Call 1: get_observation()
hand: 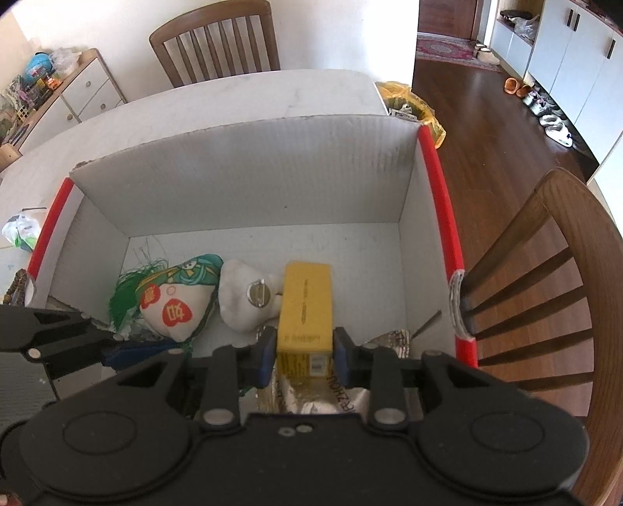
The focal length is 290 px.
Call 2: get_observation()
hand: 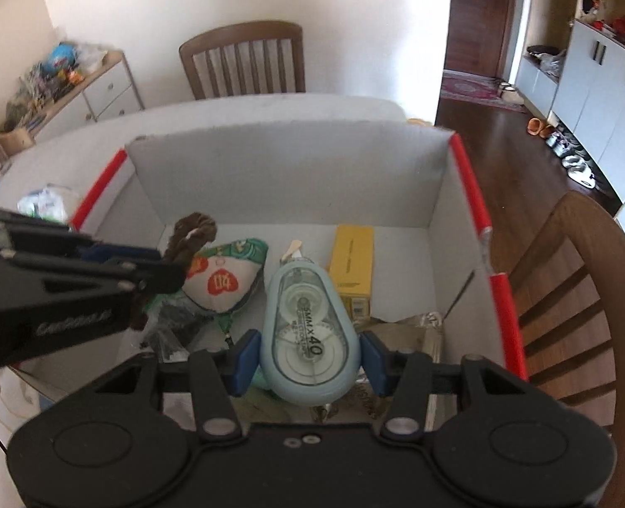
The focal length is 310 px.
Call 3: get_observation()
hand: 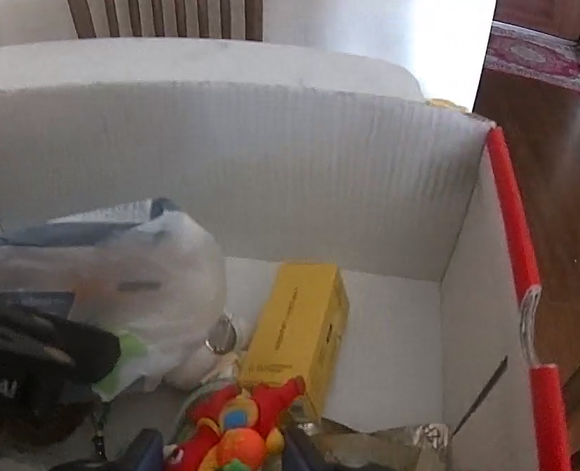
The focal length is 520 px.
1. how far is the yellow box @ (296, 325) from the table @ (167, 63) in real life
It comes to 0.354 m.
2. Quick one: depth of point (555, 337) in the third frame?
Roughly 1.196 m.
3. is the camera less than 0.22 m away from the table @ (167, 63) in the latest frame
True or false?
False
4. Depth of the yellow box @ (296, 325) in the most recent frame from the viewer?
That's 0.223 m.
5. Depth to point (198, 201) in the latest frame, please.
Point (198, 201) in the latest frame sits about 0.272 m away.
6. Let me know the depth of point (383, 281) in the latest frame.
About 0.288 m from the camera.
